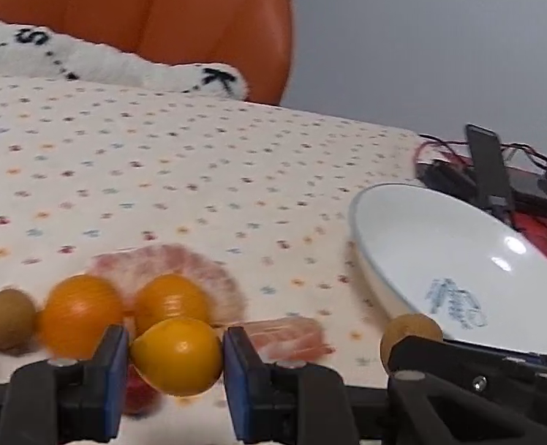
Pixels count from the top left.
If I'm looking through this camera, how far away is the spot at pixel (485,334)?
I'd say 359 mm.
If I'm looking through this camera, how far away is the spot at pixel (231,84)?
I'd say 757 mm.
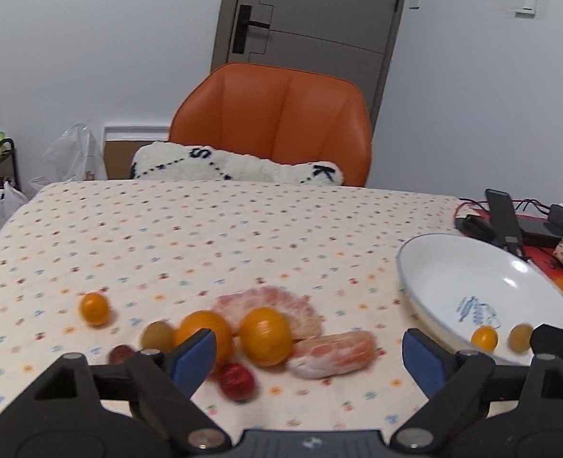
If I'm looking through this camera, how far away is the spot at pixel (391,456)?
I'd say 51 mm.
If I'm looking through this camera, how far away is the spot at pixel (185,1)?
I'd say 1346 mm.
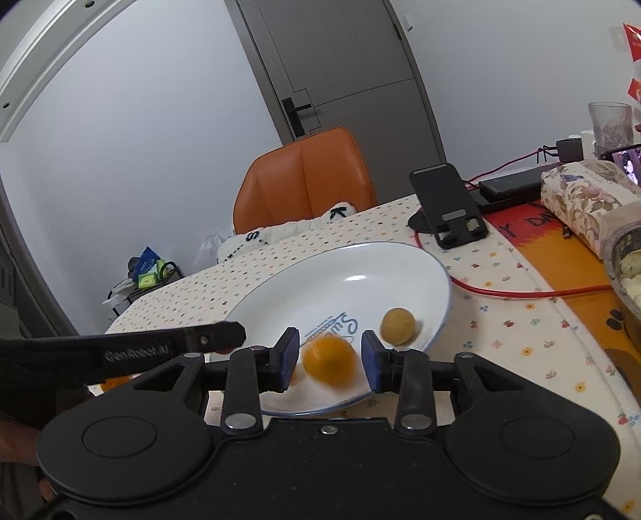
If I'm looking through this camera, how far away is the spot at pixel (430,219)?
I'd say 338 mm.
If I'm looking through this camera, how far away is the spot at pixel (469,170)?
I'd say 1387 mm.
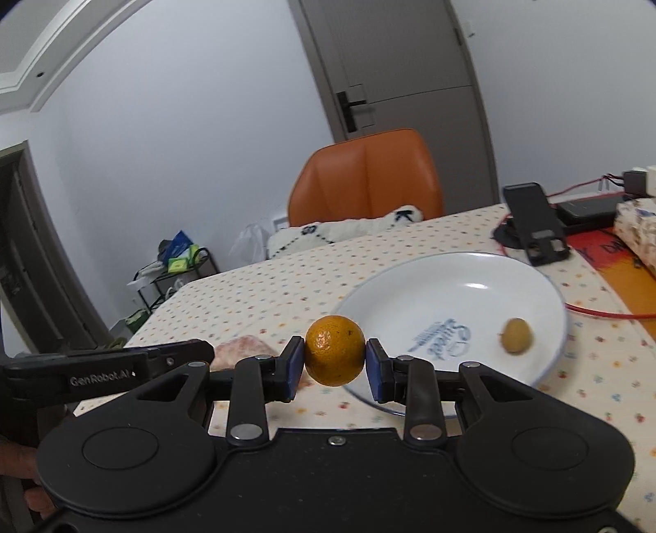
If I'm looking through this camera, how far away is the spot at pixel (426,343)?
I'd say 264 mm.
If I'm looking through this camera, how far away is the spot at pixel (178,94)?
I'd say 1509 mm.
